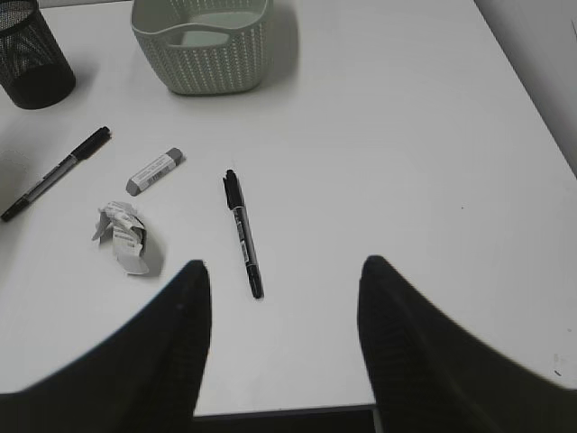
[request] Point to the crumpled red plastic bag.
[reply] No crumpled red plastic bag visible
